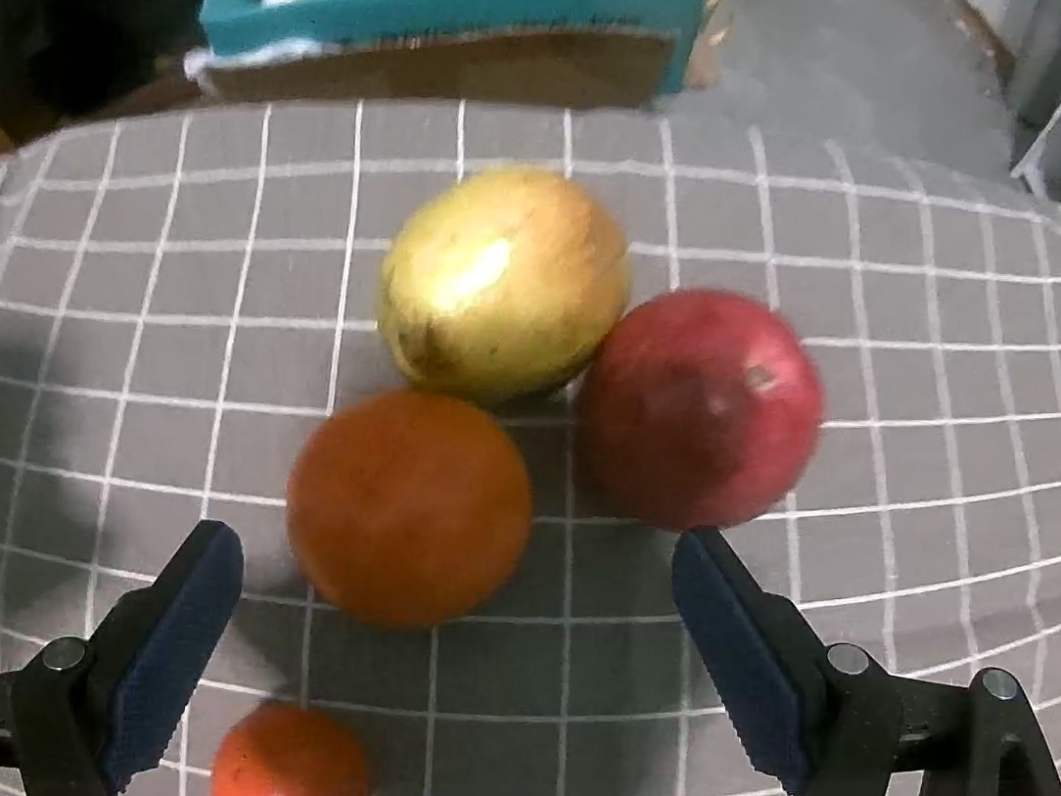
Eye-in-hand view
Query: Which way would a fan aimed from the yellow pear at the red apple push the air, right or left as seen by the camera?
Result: Right.
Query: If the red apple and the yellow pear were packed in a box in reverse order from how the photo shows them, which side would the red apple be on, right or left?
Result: Left.
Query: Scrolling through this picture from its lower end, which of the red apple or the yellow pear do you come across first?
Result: The red apple.
